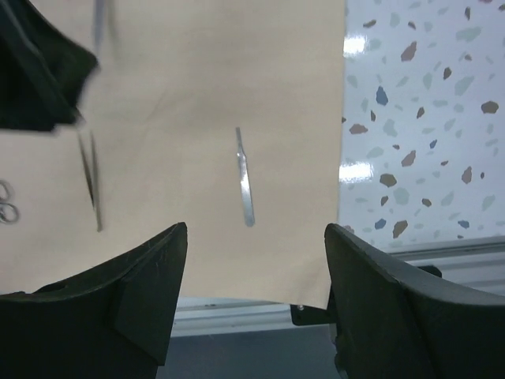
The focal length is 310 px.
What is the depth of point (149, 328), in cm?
9.8
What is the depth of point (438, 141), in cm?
36.2
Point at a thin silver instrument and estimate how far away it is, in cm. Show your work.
Pixel: (241, 154)
Opposite edges: (237, 127), (250, 226)
Apparent span = √((250 − 237)² + (226 − 127)²) = 100 px
Actual span ≈ 12.4 cm
Depth = focal length × actual span ÷ apparent span = 310 × 12.4 ÷ 100 = 38.4 cm
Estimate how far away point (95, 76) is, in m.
0.358
